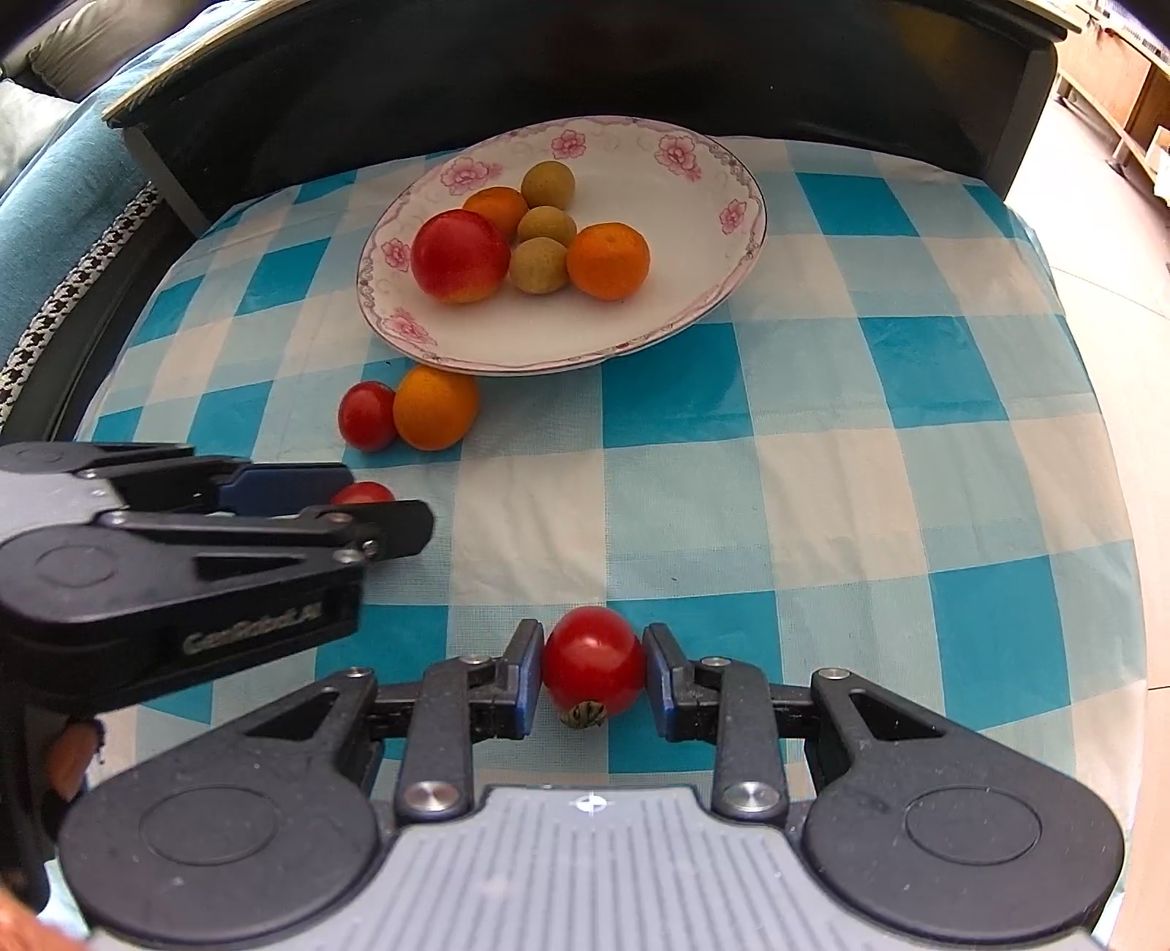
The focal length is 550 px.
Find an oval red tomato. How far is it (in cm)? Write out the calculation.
Location: (594, 658)
Edge pixels: (567, 613), (617, 714)
Size in pixels = √((617 − 567)² + (714 − 613)²) = 113 px
Physical size ≈ 2.9 cm
Distance from the camera = focal length × physical size ÷ size in pixels = 550 × 2.9 ÷ 113 = 14.1 cm
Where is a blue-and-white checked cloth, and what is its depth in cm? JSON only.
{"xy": [867, 470], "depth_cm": 17.8}
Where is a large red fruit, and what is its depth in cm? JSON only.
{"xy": [461, 255], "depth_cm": 20.1}
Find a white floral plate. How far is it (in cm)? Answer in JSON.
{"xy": [664, 180], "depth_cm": 23.7}
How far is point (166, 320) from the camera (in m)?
0.277
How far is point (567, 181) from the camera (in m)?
0.230
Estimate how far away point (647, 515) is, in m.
0.187
